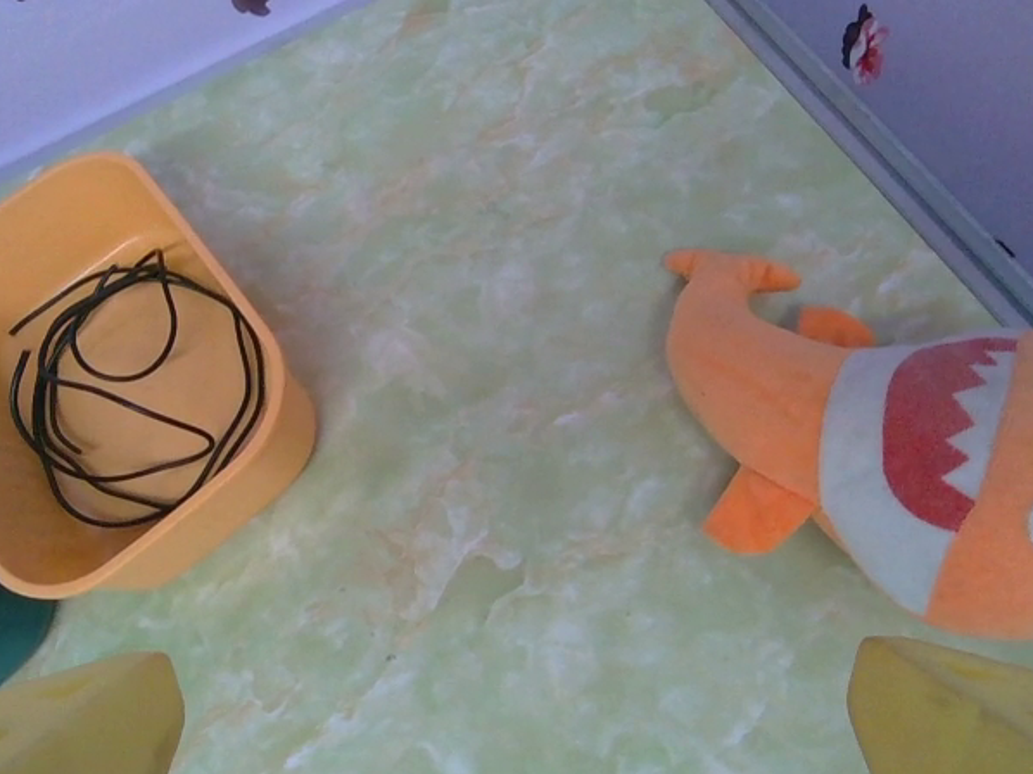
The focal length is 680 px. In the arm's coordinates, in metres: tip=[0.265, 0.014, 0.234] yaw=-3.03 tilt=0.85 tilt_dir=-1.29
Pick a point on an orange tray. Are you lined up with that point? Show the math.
Orange tray: at (94, 211)
Where the gripper would land if lowered vertically: (613, 693)
Error right in the picture ≈ -0.288 m
Error up in the picture ≈ 0.279 m
Picture right, in the arm's axes = (cos(yaw), sin(yaw)) = (cos(-3.03), sin(-3.03)) = (-0.994, -0.111)
Picture up, in the arm's axes = (-sin(yaw), cos(yaw)) = (0.111, -0.994)
Move = error right · picture right + error up · picture up = -0.288 · (-0.994, -0.111) + 0.279 · (0.111, -0.994) = (0.317, -0.245) m
Goal = tip + move = (0.265, 0.014) + (0.317, -0.245) = (0.582, -0.231) m
Length of the move = √(0.317² + (-0.245)²) = 0.401 m
Lined up (within 0.02 m)? 0.401 ≥ 0.02, so no
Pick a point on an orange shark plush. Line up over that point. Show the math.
Orange shark plush: at (912, 448)
Where the gripper would land if lowered vertically: (613, 693)
Error right in the picture ≈ 0.114 m
Error up in the picture ≈ 0.075 m
Picture right, in the arm's axes = (cos(yaw), sin(yaw)) = (cos(-3.03), sin(-3.03)) = (-0.994, -0.111)
Picture up, in the arm's axes = (-sin(yaw), cos(yaw)) = (0.111, -0.994)
Move = error right · picture right + error up · picture up = 0.114 · (-0.994, -0.111) + 0.075 · (0.111, -0.994) = (-0.105, -0.087) m
Goal = tip + move = (0.265, 0.014) + (-0.105, -0.087) = (0.160, -0.073) m
Length of the move = √((-0.105)² + (-0.087)²) = 0.136 m
Already lined up (within 0.02 m)? 0.136 ≥ 0.02, so no
